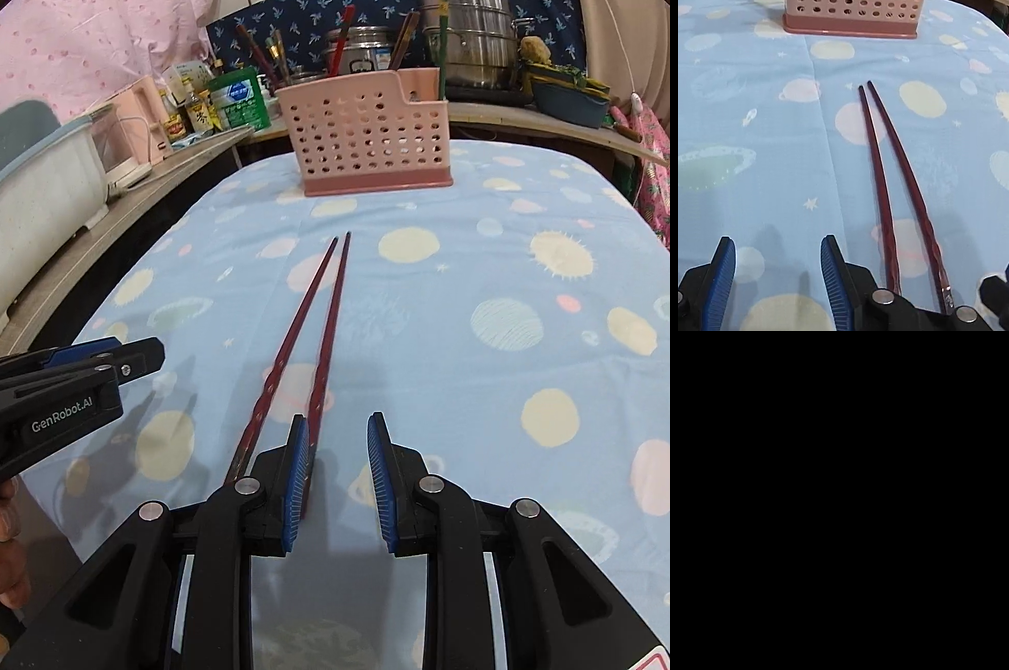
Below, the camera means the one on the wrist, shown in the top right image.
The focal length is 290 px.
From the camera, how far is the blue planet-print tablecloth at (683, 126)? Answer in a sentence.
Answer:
Seen from the camera, the blue planet-print tablecloth at (683, 126) lies at a depth of 21.4 cm.
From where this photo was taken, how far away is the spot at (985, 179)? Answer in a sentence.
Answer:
The z-distance from the camera to the spot at (985, 179) is 23.6 cm.
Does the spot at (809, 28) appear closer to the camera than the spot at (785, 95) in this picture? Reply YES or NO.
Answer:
NO.
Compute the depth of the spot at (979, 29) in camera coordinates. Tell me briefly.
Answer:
The spot at (979, 29) is at a depth of 46.1 cm.
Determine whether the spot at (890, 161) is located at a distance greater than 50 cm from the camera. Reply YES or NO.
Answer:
NO.
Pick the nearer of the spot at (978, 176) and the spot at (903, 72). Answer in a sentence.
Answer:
Of the spot at (903, 72) and the spot at (978, 176), the one nearer the lens is the spot at (978, 176).
